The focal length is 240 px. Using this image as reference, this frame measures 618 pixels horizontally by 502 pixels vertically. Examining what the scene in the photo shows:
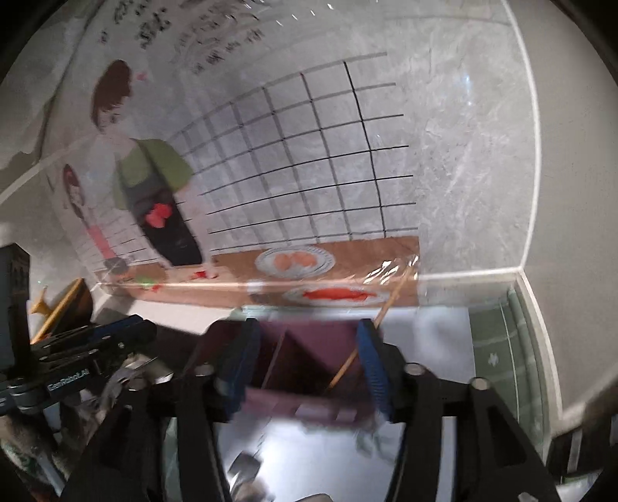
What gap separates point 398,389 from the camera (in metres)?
0.070

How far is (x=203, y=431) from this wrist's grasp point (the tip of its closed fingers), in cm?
8.6

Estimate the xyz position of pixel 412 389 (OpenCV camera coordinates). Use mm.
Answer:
(36, 44, 69)

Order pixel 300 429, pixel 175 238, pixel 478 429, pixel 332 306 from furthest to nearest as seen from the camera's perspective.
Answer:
pixel 175 238, pixel 332 306, pixel 300 429, pixel 478 429

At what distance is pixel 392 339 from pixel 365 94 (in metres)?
0.276

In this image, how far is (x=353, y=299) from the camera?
0.319 meters

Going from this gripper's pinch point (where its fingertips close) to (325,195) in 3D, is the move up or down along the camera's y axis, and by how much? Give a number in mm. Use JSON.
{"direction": "up", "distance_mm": 109}

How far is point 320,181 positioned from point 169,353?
0.402 meters

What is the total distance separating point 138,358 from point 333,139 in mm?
530

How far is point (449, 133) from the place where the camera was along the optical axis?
0.166 meters

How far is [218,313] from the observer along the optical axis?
1.422 ft

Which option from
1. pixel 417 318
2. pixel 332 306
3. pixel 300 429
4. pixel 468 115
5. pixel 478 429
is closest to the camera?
pixel 478 429

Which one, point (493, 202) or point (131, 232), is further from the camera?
point (131, 232)

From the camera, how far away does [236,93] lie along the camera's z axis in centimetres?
19.4

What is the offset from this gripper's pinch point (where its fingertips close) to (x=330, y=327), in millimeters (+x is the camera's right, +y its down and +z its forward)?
(19, 22, 82)

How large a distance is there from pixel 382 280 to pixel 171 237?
1.166ft

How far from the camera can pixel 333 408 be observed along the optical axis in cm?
14.1

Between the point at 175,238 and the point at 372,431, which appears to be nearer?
the point at 372,431

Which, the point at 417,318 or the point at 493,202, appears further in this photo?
the point at 417,318

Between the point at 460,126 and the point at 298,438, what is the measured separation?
0.358 m

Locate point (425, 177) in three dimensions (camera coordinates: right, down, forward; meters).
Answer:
(0.115, -0.083, 0.203)

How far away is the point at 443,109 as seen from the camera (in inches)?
6.05

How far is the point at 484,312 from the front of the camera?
0.245m

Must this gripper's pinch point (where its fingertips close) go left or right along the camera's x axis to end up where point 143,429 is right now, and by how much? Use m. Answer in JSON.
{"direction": "left", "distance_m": 0.051}

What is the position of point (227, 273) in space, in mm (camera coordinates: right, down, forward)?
(-137, 19, 388)

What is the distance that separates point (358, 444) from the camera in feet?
0.620

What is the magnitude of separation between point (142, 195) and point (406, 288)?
0.442 m
